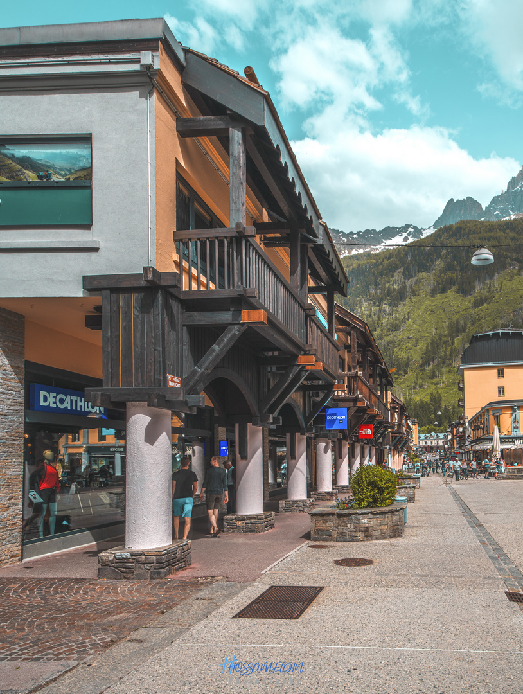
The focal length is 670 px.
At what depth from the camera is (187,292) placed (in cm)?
995

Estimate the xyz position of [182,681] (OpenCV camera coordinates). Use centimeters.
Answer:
(-58, 245, 491)

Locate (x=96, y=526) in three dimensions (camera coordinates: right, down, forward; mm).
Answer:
(-3350, 3650, 13633)

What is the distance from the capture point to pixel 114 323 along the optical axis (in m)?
9.43

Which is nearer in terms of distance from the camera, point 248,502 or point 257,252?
point 257,252

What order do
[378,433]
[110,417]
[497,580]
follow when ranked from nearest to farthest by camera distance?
[497,580] < [110,417] < [378,433]

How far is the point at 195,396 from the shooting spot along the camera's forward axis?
9.77 meters

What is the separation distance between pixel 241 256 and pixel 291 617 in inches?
207

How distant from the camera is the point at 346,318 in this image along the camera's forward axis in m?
28.4

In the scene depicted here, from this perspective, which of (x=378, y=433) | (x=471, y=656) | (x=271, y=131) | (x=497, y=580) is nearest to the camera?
(x=471, y=656)

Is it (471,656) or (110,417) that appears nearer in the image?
(471,656)

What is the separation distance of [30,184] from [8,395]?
10.7ft

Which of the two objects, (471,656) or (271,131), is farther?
(271,131)

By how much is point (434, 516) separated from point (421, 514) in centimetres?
74

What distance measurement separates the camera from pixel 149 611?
23.8 feet

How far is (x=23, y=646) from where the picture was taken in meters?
6.00

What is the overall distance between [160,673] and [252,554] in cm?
635

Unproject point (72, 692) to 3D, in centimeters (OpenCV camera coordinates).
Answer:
(-135, 248, 481)

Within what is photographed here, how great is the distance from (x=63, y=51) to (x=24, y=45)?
61 cm

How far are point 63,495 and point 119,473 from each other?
211cm

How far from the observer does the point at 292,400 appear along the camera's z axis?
1852 cm

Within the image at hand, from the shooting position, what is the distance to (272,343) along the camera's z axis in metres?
13.4

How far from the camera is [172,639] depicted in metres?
6.08
